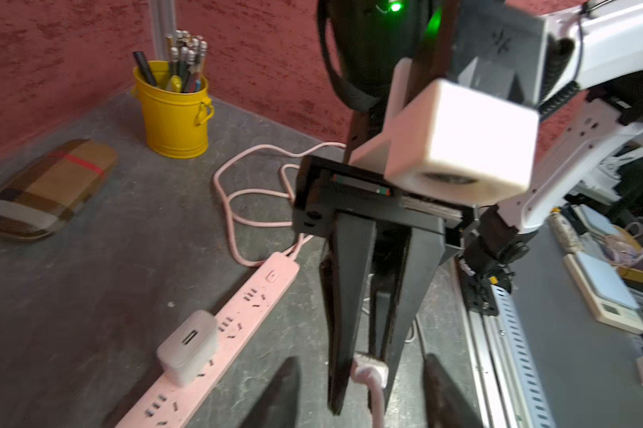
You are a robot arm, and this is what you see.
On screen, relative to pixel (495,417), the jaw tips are higher.
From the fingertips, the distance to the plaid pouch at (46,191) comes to 44 cm.
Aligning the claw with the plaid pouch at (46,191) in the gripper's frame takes 37 cm left and 3 cm down.
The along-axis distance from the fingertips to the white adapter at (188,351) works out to 9 cm.
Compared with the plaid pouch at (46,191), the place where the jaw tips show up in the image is lower.
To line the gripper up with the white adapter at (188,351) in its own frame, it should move 15 cm left and 11 cm down.
